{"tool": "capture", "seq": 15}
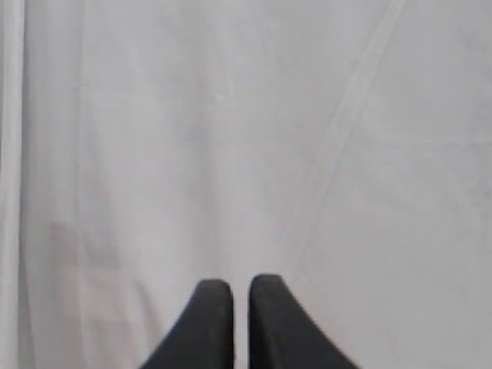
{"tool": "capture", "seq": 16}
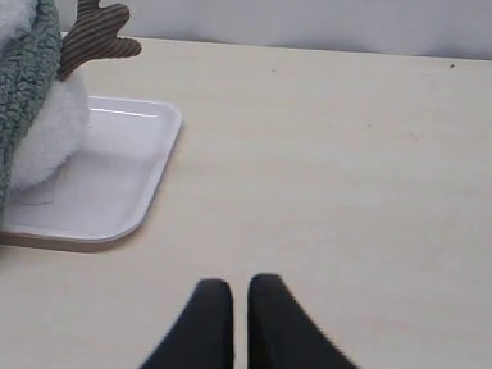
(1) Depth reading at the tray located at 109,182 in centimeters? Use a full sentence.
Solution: The tray located at 109,182 is at a depth of 47.1 cm.
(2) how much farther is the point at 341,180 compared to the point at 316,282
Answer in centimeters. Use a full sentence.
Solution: Taking the point at 316,282 as the reference, the point at 341,180 is farther away by 9.4 cm.
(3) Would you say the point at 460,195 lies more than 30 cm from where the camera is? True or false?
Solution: true
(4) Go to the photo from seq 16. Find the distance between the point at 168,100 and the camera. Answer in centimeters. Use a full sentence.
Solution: The point at 168,100 appears at a camera distance of 57.7 cm.
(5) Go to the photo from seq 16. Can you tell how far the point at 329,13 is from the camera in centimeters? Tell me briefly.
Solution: The point at 329,13 sits 68.3 cm from the camera.
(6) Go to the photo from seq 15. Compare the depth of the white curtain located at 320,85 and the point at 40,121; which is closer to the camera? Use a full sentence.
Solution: From the camera's viewpoint, the closer of the white curtain located at 320,85 and the point at 40,121 is the white curtain located at 320,85.
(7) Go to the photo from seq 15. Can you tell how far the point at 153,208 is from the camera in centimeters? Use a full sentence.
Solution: The photo places the point at 153,208 at a depth of 82.4 cm.
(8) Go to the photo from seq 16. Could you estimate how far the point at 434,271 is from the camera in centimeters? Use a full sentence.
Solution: Relative to the camera, the point at 434,271 sits at a depth of 41.2 cm.
